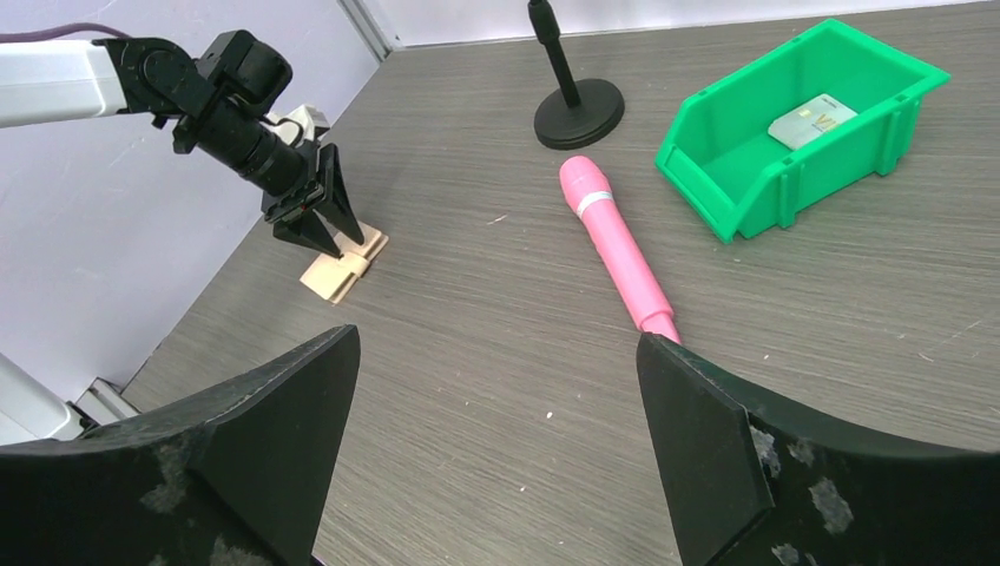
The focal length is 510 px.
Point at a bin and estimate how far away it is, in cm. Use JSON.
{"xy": [821, 61], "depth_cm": 44.8}
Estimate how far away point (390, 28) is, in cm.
93.3
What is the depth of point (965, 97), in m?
0.429
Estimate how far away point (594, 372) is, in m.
0.427
